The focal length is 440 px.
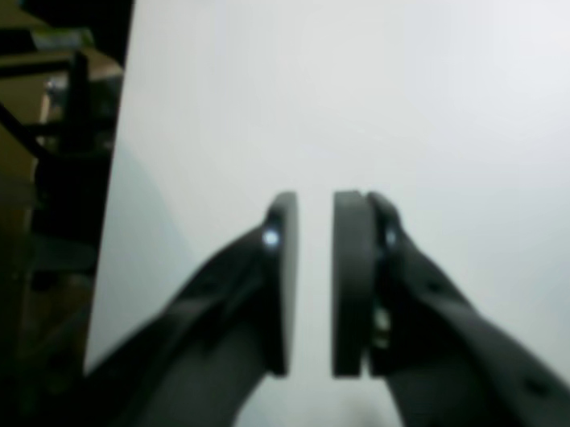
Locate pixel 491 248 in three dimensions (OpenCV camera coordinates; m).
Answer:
(0.090, 0.015, 0.183)

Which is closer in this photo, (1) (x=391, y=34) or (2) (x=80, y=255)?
(1) (x=391, y=34)

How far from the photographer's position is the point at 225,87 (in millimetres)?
296

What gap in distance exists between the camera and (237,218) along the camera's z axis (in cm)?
26.8

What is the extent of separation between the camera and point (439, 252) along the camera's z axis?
19.5 cm

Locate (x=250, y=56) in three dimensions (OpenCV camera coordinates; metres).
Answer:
(-0.021, -0.099, 0.289)

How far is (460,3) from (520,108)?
0.210 ft

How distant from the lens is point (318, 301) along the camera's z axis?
0.227m

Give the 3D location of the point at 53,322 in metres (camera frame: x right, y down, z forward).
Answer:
(-0.732, 0.348, 1.429)

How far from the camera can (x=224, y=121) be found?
290 mm

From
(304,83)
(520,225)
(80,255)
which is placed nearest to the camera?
(520,225)

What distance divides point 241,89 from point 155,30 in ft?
0.361

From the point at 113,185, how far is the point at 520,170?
0.276 metres

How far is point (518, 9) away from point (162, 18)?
0.253 metres

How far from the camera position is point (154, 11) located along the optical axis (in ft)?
1.160

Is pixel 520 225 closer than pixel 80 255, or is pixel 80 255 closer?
pixel 520 225

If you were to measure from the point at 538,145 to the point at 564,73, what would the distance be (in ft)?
0.105

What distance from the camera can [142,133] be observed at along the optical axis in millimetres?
332

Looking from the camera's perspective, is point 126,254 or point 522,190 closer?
point 522,190

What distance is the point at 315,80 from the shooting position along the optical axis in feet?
0.838

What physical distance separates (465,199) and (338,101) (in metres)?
0.091

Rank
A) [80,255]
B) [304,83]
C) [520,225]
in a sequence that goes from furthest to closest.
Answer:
1. [80,255]
2. [304,83]
3. [520,225]

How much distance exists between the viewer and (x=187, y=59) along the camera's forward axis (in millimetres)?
323
